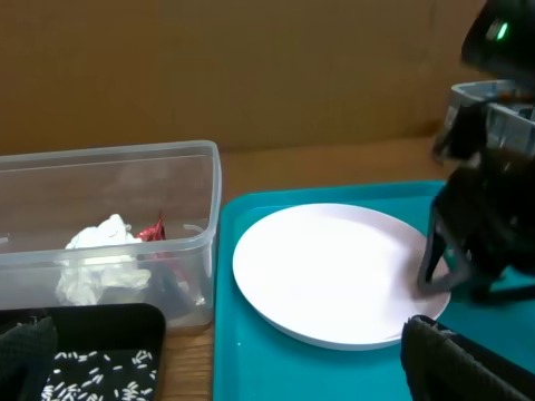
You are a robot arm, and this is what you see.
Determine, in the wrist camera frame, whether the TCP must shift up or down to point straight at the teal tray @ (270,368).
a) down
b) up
a
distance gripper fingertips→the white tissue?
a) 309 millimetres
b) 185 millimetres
b
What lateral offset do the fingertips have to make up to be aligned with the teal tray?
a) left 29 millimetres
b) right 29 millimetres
b
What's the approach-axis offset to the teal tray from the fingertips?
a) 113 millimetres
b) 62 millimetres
a
